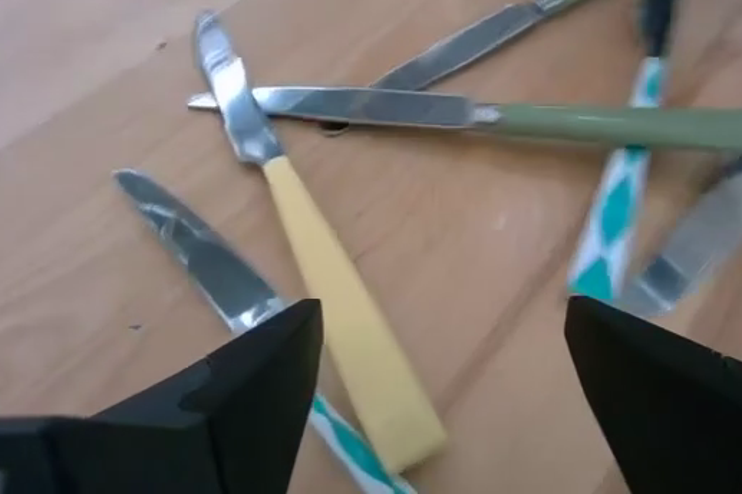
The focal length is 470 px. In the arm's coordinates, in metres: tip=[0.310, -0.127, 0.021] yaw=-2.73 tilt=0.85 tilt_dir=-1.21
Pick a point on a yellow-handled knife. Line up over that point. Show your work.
Yellow-handled knife: pixel (345, 315)
Where the gripper would land: (426, 357)
Gap right in the image ≈ -0.024 m
Gap up in the image ≈ 0.012 m
Image right, in the arm's axes = (cos(yaw), sin(yaw)) = (cos(-2.73), sin(-2.73)) = (-0.916, -0.400)
Image up, in the arm's axes = (-sin(yaw), cos(yaw)) = (0.400, -0.916)
Move = gap right × image right + gap up × image up = -0.024 × (-0.916, -0.400) + 0.012 × (0.400, -0.916) = (0.027, -0.001) m
Goal = tip + move = (0.310, -0.127) + (0.027, -0.001) = (0.337, -0.128) m
Length of the move = √(0.027² + (-0.001)²) = 0.027 m
Lined up before moving (within 0.02 m)? 0.027 ≥ 0.02, so no
